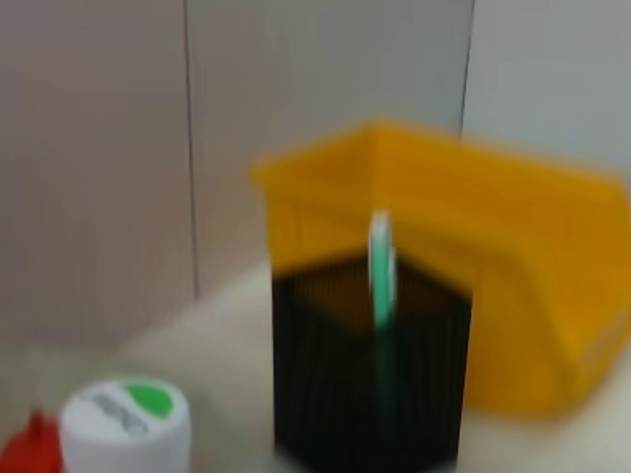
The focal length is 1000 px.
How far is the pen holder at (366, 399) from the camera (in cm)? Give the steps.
True size ≈ 9.6 cm
Edge pixels: (274, 379), (463, 379)
Size in pixels = 463 - 274 = 189 px
Depth = focal length × true size / size in pixels = 1000 × 9.6 / 189 = 50.8 cm
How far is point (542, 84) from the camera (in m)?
0.952
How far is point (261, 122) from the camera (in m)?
0.689
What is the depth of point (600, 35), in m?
0.911
